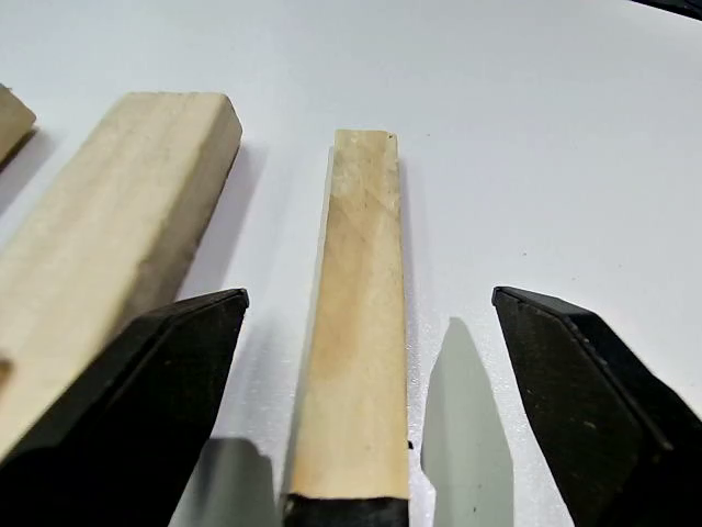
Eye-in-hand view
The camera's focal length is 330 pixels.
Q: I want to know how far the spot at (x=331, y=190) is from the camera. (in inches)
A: Looks like 4.8 inches.
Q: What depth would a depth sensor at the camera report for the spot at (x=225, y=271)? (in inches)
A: Looks like 5.1 inches.
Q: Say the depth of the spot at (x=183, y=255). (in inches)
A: Looks like 5.0 inches.
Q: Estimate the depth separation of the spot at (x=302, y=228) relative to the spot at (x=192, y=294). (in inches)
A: I'd say 0.8 inches.
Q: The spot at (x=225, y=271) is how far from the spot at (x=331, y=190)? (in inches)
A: ~2.1 inches
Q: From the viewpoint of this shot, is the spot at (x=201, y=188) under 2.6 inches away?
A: no
